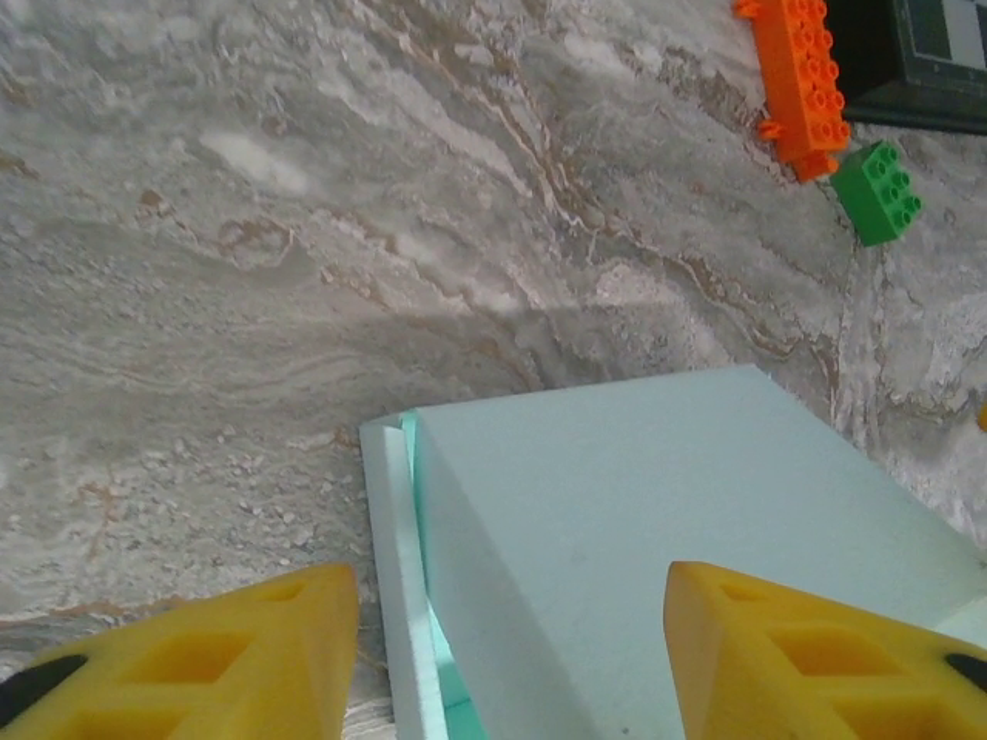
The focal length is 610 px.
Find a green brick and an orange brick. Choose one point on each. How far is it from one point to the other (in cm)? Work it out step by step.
Green brick: pixel (875, 193), depth ≈ 32.7 cm
Orange brick: pixel (804, 70), depth ≈ 30.1 cm
Difference across the image ≈ 7.5 cm
Depth difference = 32.7 - 30.1 = 2.6 cm
Total distance = sqrt(difference across the image^2 + depth difference^2) = sqrt(7.5^2 + 2.6^2) = 7.9 cm
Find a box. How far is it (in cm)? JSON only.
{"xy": [663, 524], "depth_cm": 15.6}
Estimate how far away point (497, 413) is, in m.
0.175
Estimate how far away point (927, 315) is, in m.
0.379
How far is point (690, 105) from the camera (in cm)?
29.0
